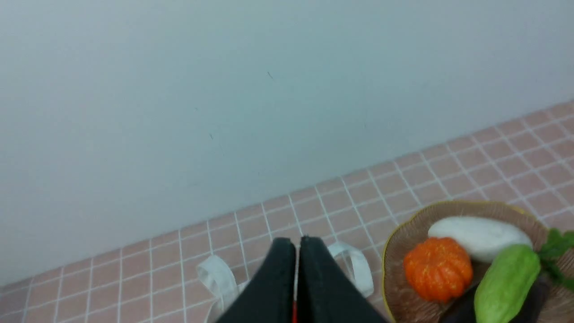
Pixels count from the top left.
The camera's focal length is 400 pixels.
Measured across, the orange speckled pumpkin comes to 8cm.
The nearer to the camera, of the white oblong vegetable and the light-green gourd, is the light-green gourd.
